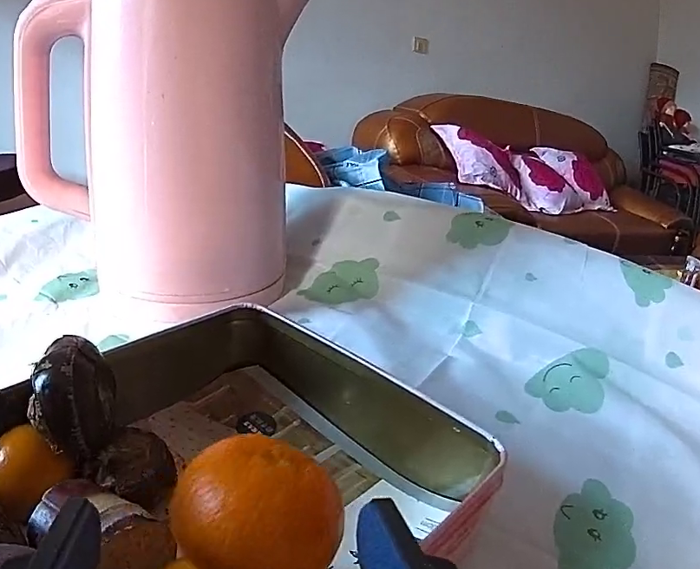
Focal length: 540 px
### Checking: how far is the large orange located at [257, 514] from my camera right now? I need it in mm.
About 116 mm from the camera.

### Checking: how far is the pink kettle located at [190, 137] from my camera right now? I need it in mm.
About 292 mm from the camera.

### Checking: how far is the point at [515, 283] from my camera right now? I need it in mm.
About 363 mm from the camera.

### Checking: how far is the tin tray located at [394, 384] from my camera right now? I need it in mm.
About 209 mm from the camera.

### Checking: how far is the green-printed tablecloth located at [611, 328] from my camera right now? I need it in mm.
About 331 mm from the camera.

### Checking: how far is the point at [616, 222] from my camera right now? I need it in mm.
About 2650 mm from the camera.

